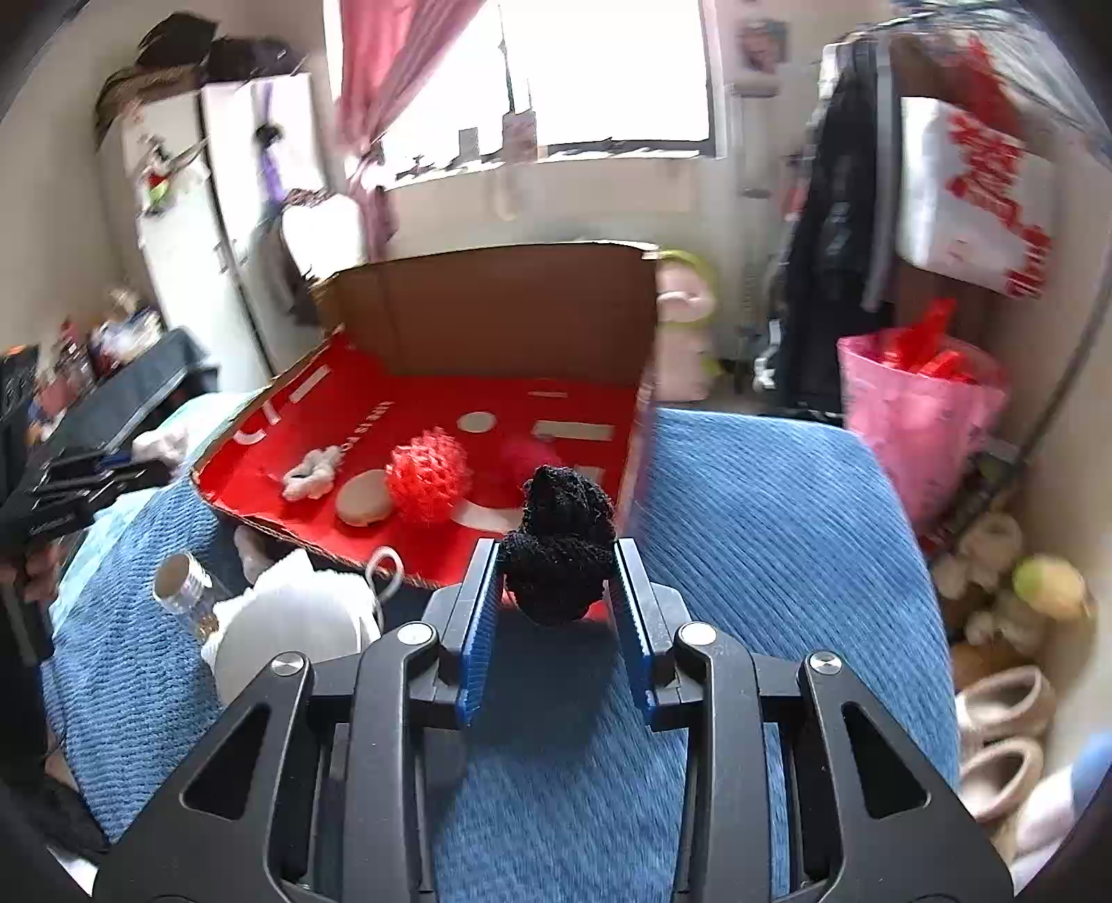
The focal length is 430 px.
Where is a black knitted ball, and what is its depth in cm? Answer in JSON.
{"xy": [560, 542], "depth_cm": 11.0}
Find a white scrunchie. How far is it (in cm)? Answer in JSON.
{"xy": [313, 473], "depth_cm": 32.3}
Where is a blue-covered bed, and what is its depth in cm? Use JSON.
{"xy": [765, 522], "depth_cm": 26.7}
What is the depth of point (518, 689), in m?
0.201
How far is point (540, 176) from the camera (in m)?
1.513
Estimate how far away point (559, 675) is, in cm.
20.5
